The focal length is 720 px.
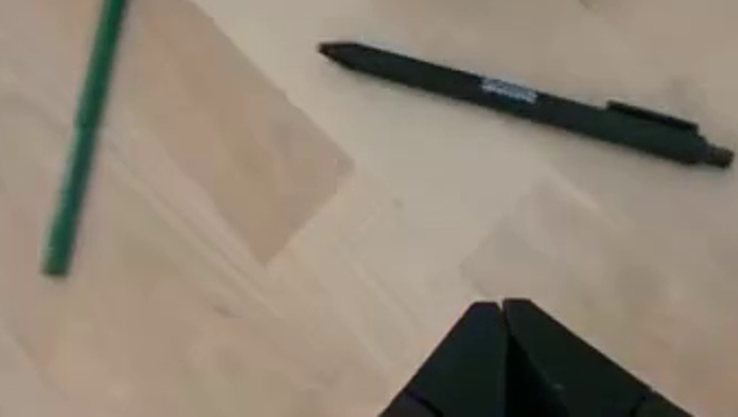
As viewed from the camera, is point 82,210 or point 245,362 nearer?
point 245,362

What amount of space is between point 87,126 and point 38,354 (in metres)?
0.09

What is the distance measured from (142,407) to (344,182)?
0.11 m

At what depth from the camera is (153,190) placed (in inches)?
10.95

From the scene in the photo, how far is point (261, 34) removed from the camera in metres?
0.27

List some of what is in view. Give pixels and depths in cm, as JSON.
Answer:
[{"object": "black pen", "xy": [525, 102], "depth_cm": 23.1}]

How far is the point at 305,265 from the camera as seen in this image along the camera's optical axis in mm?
255

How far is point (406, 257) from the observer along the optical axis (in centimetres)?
24.5

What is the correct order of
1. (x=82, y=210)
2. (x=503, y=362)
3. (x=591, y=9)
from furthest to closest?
1. (x=82, y=210)
2. (x=591, y=9)
3. (x=503, y=362)

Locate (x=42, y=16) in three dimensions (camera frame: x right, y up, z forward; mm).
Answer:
(-134, 79, 305)

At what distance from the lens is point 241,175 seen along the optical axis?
0.27m

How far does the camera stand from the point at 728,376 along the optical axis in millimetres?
208

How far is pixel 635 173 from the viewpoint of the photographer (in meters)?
0.23

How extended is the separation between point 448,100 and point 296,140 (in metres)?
0.06

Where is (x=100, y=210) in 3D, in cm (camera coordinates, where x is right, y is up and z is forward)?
(-10.3, -0.1, 28.4)

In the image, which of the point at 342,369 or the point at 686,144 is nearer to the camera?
the point at 686,144

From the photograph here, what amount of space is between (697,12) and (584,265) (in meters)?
0.09

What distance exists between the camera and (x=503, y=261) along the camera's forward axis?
234 mm
